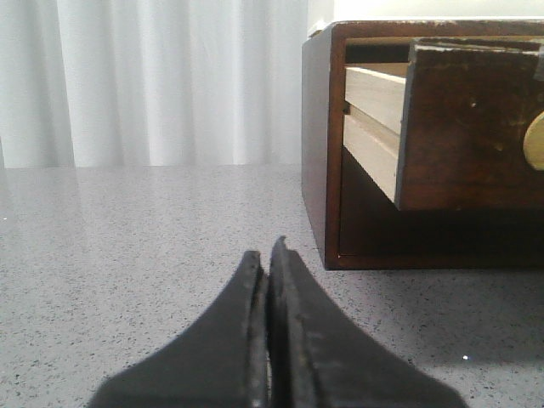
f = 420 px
As for the drawer at (459,127) and the point at (356,327), the farther away is the drawer at (459,127).
The point at (527,110) appears at a camera distance of 19.1 centimetres.
Of the point at (446,45) and the point at (145,331), the camera is closer to the point at (446,45).
The distance between the lens and the point at (126,223) is 50.0 centimetres.
In this photo, of the point at (341,252) and the point at (168,121), the more distant one is the point at (168,121).
Taking depth into account, the point at (446,45) and the drawer at (459,127) are 3.8 centimetres apart.
